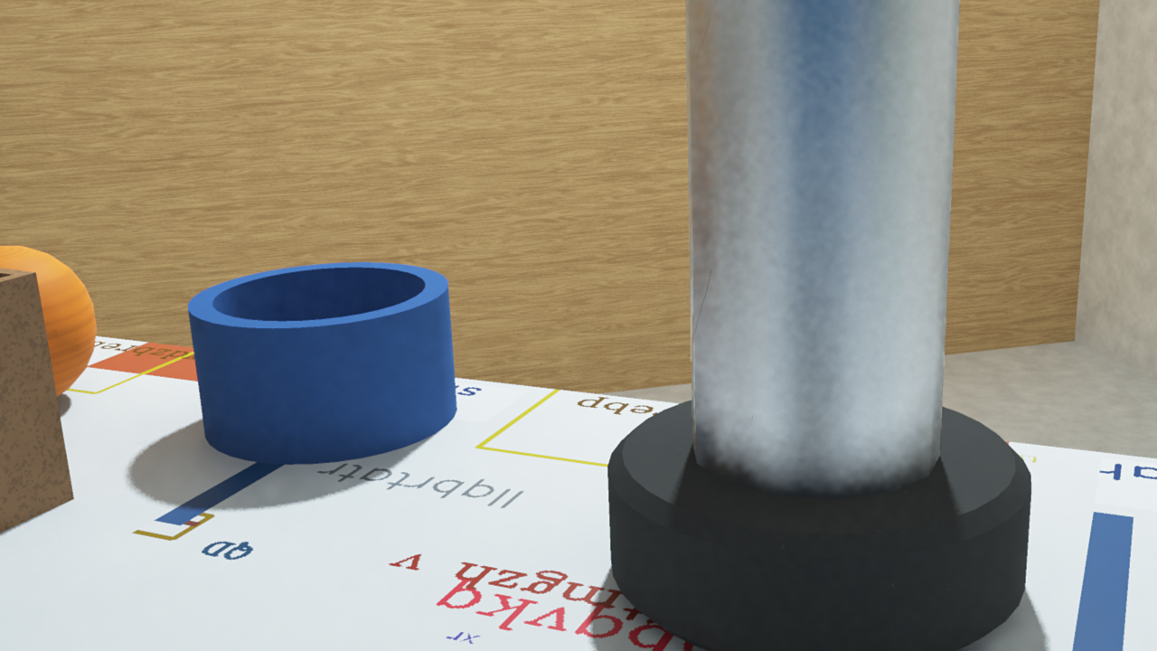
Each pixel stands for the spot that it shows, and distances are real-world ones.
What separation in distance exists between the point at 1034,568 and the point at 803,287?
4.42 inches

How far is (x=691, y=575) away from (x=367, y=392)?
16.6cm

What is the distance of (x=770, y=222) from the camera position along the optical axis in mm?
277

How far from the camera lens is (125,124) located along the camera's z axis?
113.78 inches

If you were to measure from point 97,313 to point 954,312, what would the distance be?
2281 mm

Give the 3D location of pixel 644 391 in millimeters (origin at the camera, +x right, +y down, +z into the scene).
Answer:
(179, 176, 3329)

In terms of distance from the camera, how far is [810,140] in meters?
0.269

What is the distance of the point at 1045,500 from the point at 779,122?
6.55 inches

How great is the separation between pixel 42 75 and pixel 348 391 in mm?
2735

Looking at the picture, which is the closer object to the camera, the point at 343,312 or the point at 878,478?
the point at 878,478

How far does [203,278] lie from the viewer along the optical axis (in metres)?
3.022

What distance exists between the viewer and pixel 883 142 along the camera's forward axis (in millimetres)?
269

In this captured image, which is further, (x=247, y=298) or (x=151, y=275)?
(x=151, y=275)

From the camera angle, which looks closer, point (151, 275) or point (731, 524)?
point (731, 524)

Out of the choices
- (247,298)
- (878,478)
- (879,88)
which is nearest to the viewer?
(879,88)

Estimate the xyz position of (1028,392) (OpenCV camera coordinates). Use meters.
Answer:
(1.161, 0.174, 3.194)

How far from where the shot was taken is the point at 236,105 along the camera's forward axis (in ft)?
9.617

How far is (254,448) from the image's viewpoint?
1.378 ft

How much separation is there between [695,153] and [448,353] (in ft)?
0.592

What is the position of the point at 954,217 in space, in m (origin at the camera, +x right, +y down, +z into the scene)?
(1.038, -0.298, 3.409)

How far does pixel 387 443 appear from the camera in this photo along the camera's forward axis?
424mm

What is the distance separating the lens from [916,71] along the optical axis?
268 millimetres

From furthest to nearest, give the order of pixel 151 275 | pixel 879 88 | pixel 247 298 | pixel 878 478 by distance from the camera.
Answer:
pixel 151 275 → pixel 247 298 → pixel 878 478 → pixel 879 88
